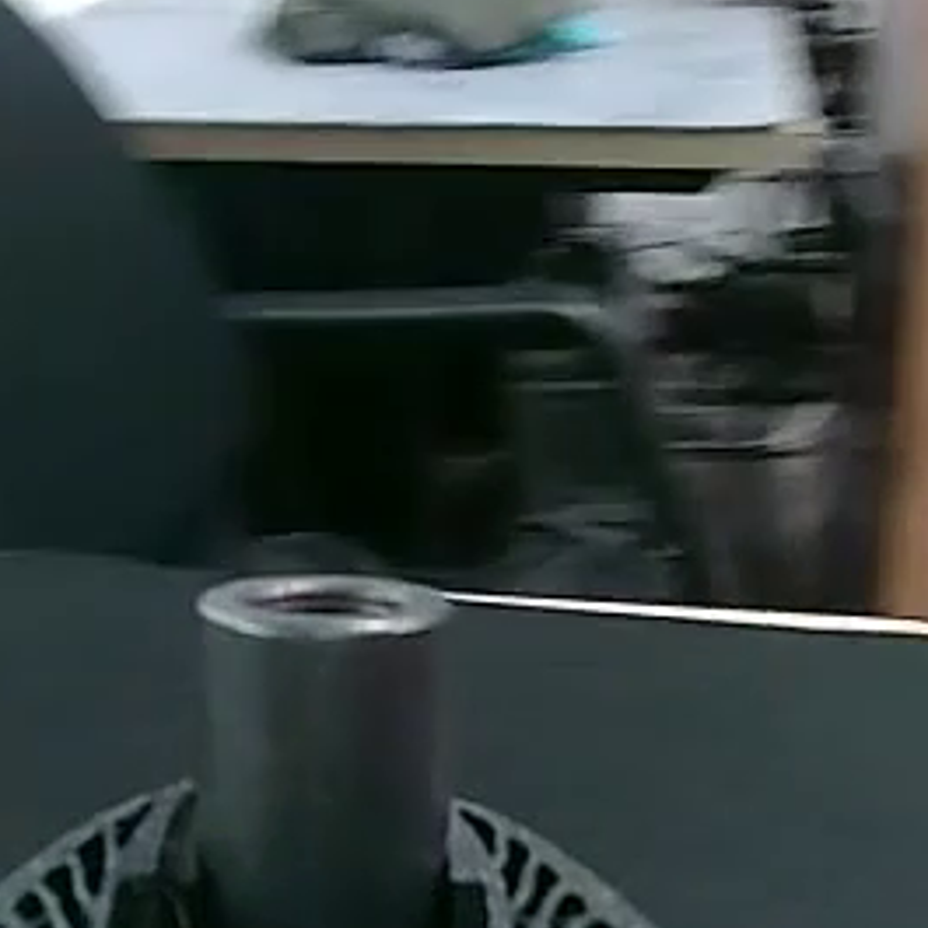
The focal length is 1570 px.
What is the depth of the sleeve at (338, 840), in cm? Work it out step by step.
Actual size: about 2.0 cm
Endpoints: (192, 839), (447, 841)
Size in the image = sqrt((447 - 192)^2 + (841 - 839)^2) = 255 px
Distance = focal length * actual size / size in the image = 1570 * 2.0 / 255 = 12.3 cm
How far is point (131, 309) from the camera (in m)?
0.910
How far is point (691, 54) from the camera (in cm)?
108.9
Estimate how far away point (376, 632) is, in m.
0.117
